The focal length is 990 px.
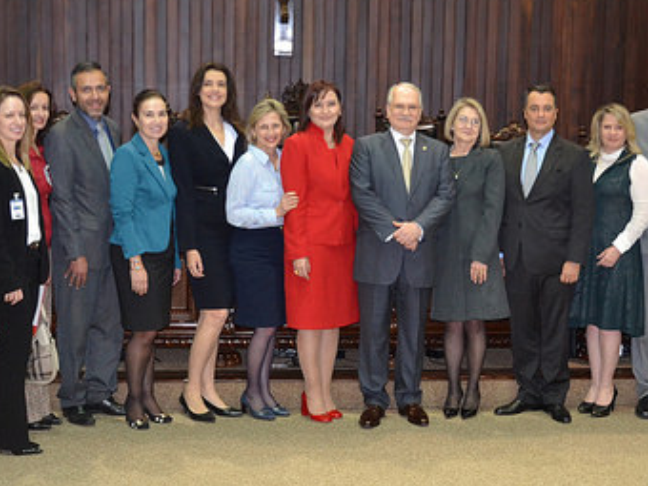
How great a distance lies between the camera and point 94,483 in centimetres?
362

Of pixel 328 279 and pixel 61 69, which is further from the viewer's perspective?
pixel 61 69

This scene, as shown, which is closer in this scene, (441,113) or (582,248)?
(582,248)

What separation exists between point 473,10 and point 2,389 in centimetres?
448

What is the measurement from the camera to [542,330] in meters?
4.57

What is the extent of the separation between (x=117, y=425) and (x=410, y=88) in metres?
1.96

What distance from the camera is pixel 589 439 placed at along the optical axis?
420cm

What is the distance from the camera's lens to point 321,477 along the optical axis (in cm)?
367

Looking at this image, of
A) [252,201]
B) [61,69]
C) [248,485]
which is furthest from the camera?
[61,69]

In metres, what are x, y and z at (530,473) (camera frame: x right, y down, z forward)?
(0.78, 0.88, 3.72)

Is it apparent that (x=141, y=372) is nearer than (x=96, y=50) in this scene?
Yes

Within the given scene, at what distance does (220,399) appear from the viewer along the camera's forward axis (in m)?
4.61

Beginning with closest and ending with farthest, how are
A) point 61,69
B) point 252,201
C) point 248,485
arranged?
point 248,485 < point 252,201 < point 61,69

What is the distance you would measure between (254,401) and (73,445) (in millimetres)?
835

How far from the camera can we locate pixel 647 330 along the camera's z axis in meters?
4.63

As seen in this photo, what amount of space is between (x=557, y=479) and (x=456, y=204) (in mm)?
1338

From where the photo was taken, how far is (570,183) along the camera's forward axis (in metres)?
4.44

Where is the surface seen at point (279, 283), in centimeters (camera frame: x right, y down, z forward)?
(-20, 18, 442)

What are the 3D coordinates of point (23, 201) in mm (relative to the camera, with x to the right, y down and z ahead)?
(-1150, -160, 3876)

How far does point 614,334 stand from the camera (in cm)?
462

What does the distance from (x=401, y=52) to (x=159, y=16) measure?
5.56ft

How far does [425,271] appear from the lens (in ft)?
14.3

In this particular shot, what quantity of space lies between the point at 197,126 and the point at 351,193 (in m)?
0.73
